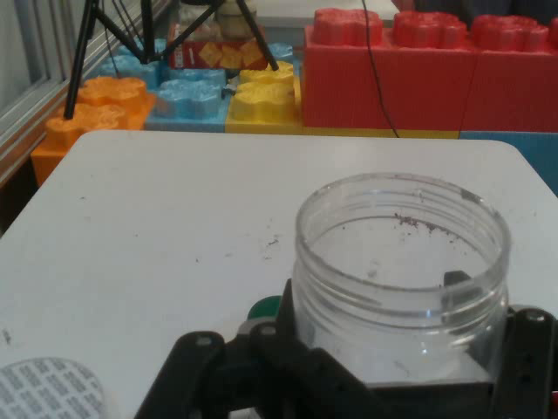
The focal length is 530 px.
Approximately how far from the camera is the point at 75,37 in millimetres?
1009

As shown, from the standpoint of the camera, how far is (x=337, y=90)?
0.921 metres

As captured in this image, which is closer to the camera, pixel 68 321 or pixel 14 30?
pixel 68 321

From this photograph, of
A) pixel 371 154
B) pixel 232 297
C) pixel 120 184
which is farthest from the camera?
pixel 371 154

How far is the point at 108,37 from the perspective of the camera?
1.230 m

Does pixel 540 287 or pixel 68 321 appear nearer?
pixel 68 321

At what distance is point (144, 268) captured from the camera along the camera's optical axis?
47.4cm

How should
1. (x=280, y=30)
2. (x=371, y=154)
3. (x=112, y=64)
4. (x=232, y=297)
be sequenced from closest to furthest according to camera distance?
(x=232, y=297) < (x=371, y=154) < (x=112, y=64) < (x=280, y=30)

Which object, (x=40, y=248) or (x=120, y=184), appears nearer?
(x=40, y=248)

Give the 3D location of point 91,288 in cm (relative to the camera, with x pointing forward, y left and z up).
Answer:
(45.0, 16.1, -6.8)

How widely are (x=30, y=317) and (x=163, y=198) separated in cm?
19.4

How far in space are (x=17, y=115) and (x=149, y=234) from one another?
18.56 inches

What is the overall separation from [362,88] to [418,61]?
10.2 centimetres

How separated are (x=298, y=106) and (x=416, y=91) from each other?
20.9cm

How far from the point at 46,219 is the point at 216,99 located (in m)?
0.517

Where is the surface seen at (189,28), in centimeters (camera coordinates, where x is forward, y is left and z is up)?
(101.8, 17.7, 34.5)

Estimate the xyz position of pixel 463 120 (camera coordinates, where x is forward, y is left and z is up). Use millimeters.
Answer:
(962, -329, 159)

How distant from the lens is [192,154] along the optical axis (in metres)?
0.662

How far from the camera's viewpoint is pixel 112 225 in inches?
20.74

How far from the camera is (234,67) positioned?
1.100 meters

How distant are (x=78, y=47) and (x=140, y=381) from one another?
640mm

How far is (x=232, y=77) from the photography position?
111.5 cm

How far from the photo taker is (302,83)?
3.211 ft
